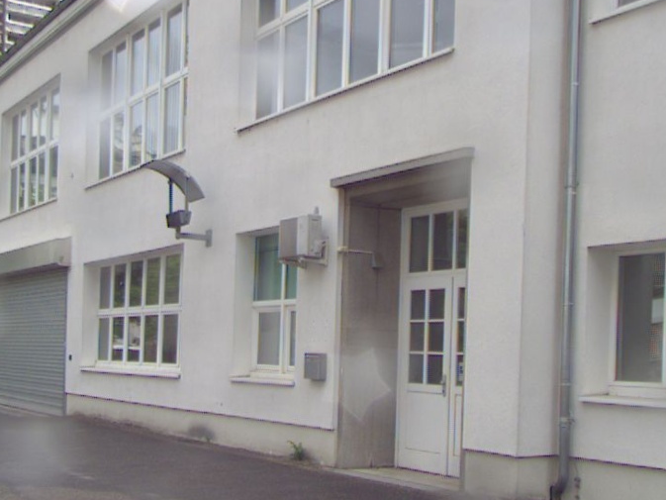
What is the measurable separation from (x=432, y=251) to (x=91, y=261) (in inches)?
364

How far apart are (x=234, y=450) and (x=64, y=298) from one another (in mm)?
8584

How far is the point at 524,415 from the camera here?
32.4 ft

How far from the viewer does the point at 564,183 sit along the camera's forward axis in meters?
10.1

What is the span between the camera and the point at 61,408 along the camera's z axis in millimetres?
19490

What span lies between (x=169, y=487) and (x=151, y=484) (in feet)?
0.64

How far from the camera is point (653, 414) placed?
29.9 feet

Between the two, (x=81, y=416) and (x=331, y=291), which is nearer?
(x=331, y=291)

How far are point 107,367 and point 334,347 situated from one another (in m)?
7.46

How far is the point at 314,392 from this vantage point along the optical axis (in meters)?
12.5

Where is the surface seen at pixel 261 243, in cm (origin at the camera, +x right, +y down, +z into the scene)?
(-111, -10, 1505)

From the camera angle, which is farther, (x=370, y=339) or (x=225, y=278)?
(x=225, y=278)

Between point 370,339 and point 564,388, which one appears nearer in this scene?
point 564,388

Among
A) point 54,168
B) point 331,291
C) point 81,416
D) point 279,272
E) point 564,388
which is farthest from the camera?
point 54,168

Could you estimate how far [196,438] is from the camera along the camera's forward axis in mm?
14533

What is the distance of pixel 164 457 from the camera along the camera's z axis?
468 inches

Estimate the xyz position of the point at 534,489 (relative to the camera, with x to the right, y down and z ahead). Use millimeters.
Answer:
(2030, 2342, 9956)

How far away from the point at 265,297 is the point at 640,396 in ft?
21.2

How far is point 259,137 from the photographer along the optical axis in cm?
1411

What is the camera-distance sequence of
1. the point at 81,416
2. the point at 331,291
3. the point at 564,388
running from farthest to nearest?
the point at 81,416 > the point at 331,291 > the point at 564,388

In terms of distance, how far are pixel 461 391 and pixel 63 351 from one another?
12.4 metres

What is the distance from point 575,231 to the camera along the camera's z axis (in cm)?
1005

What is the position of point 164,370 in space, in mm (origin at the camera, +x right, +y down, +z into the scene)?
(-2867, 1958, 16270)
